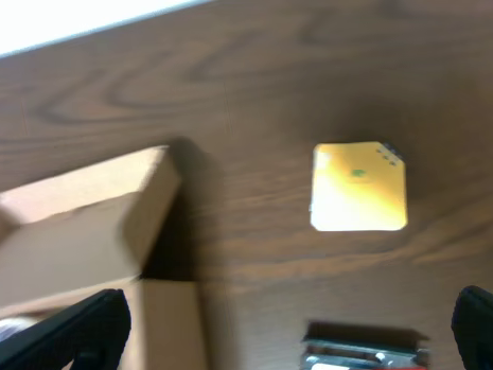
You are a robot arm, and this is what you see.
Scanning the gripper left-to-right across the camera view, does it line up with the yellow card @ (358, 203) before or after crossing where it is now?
after
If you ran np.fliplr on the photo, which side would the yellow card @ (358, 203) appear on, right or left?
left
